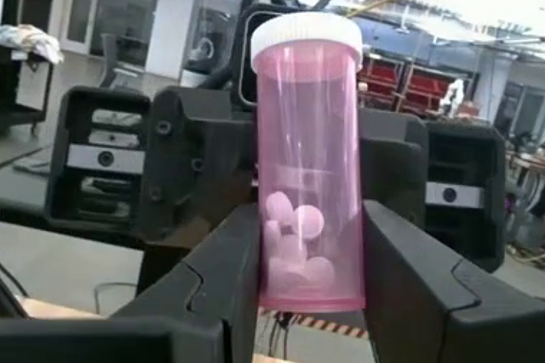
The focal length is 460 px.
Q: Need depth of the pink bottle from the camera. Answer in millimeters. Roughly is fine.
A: 103 millimetres
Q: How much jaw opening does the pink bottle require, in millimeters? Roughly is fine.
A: 21 millimetres
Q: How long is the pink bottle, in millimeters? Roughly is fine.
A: 63 millimetres
